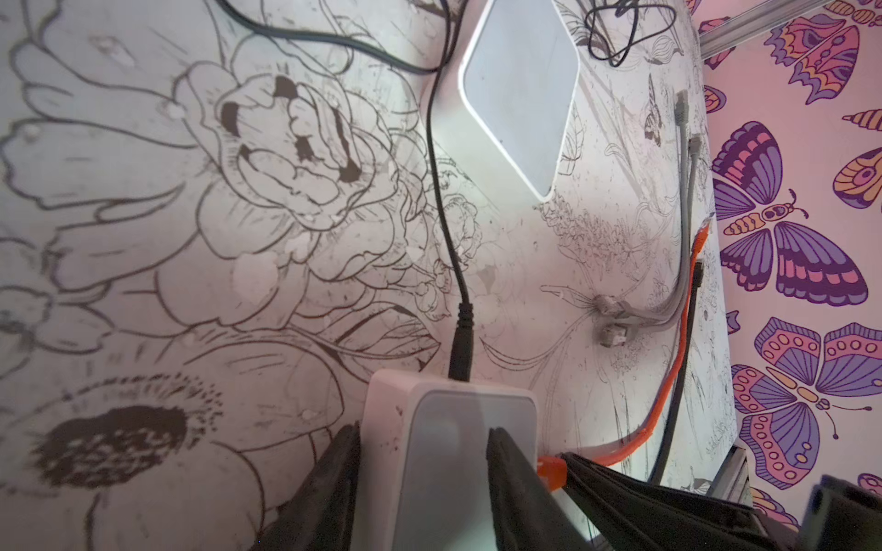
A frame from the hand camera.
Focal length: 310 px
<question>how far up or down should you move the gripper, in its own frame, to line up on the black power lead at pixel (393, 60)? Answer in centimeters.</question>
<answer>up 10.1</answer>
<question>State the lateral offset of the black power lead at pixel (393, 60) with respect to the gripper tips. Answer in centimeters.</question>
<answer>left 1.0</answer>
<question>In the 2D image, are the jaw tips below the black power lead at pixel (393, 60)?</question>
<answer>yes</answer>
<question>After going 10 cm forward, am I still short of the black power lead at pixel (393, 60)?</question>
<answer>no</answer>
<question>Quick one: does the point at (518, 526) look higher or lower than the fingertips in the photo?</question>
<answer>lower</answer>
